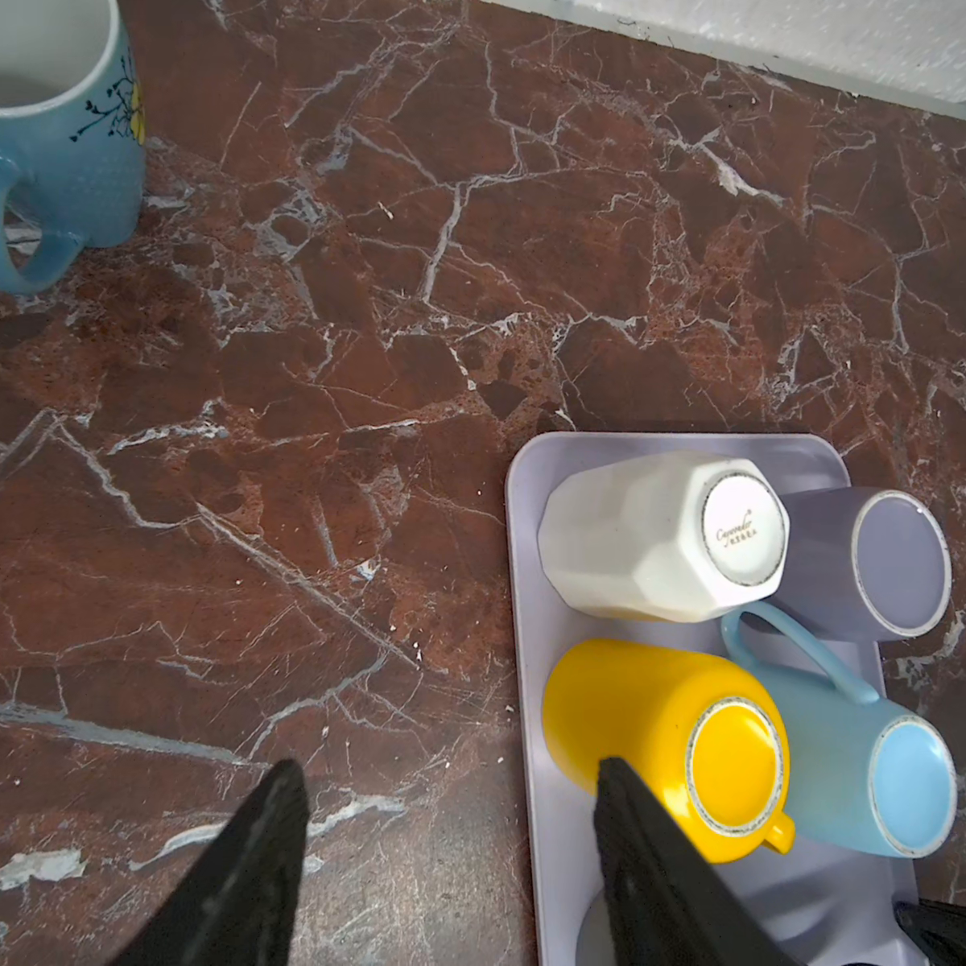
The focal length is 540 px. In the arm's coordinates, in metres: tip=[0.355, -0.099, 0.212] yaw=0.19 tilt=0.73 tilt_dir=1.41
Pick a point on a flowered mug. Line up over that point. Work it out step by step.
Flowered mug: at (34, 127)
Where the gripper would land: (332, 668)
Gap right in the image ≈ -0.118 m
Gap up in the image ≈ 0.182 m
Image right, in the arm's axes = (cos(yaw), sin(yaw)) = (cos(0.19), sin(0.19)) = (0.982, 0.189)
Image up, in the arm's axes = (-sin(yaw), cos(yaw)) = (-0.189, 0.982)
Move = gap right × image right + gap up × image up = -0.118 × (0.982, 0.189) + 0.182 × (-0.189, 0.982) = (-0.150, 0.156) m
Goal = tip + move = (0.355, -0.099) + (-0.150, 0.156) = (0.205, 0.057) m
Length of the move = √((-0.150)² + 0.156²) = 0.216 m
Already lined up (within 0.02 m)? 0.216 ≥ 0.02, so no
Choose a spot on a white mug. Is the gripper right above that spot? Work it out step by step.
White mug: at (643, 534)
Where the gripper would land: (332, 668)
Gap right in the image ≈ 0.124 m
Gap up in the image ≈ 0.059 m
Image right, in the arm's axes = (cos(yaw), sin(yaw)) = (cos(0.19), sin(0.19)) = (0.982, 0.189)
Image up, in the arm's axes = (-sin(yaw), cos(yaw)) = (-0.189, 0.982)
Move = gap right × image right + gap up × image up = 0.124 × (0.982, 0.189) + 0.059 × (-0.189, 0.982) = (0.111, 0.081) m
Goal = tip + move = (0.355, -0.099) + (0.111, 0.081) = (0.466, -0.018) m
Length of the move = √(0.111² + 0.081²) = 0.137 m
Lined up (within 0.02 m)? 0.137 ≥ 0.02, so no
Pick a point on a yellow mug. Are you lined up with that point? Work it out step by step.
Yellow mug: at (643, 728)
Where the gripper would land: (332, 668)
Gap right in the image ≈ 0.124 m
Gap up in the image ≈ -0.019 m
Image right, in the arm's axes = (cos(yaw), sin(yaw)) = (cos(0.19), sin(0.19)) = (0.982, 0.189)
Image up, in the arm's axes = (-sin(yaw), cos(yaw)) = (-0.189, 0.982)
Move = gap right × image right + gap up × image up = 0.124 × (0.982, 0.189) + (-0.019) × (-0.189, 0.982) = (0.125, 0.005) m
Goal = tip + move = (0.355, -0.099) + (0.125, 0.005) = (0.480, -0.094) m
Length of the move = √(0.125² + 0.005²) = 0.125 m
Lined up (within 0.02 m)? 0.125 ≥ 0.02, so no
